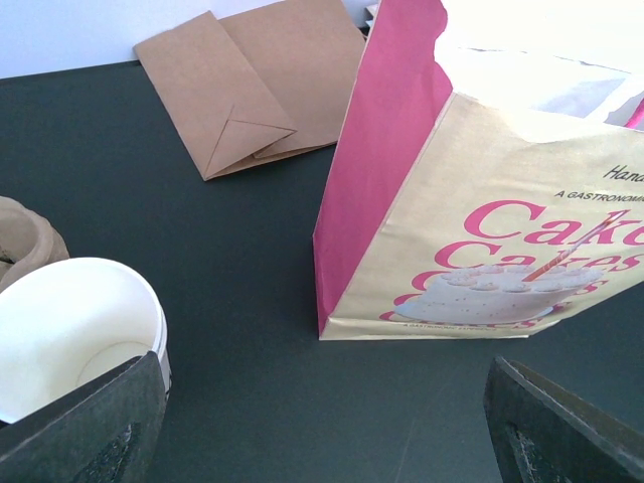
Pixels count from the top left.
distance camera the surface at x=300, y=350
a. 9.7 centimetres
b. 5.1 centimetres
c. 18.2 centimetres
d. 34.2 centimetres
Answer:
d
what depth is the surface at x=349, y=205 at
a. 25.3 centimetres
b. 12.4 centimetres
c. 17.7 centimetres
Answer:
a
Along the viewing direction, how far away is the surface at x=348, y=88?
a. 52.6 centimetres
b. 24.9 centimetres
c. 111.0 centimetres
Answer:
a
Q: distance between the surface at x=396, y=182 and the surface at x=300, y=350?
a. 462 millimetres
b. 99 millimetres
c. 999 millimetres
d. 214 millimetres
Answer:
d
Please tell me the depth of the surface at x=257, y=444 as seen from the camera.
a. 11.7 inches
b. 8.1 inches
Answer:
a
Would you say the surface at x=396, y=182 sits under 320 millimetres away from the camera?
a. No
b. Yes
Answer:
b
